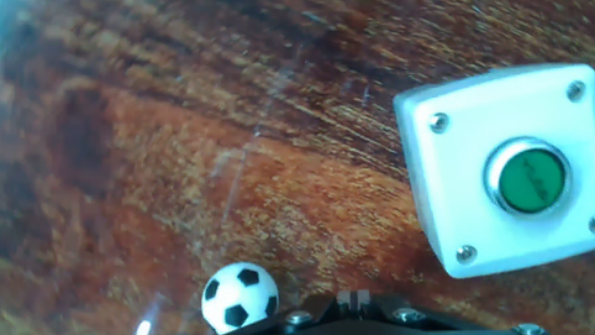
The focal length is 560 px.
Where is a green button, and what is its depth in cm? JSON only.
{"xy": [533, 172], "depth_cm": 19.9}
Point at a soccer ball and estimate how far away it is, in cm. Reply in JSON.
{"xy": [240, 293], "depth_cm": 25.5}
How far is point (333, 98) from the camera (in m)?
0.276
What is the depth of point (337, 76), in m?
0.275
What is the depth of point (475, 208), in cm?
21.1
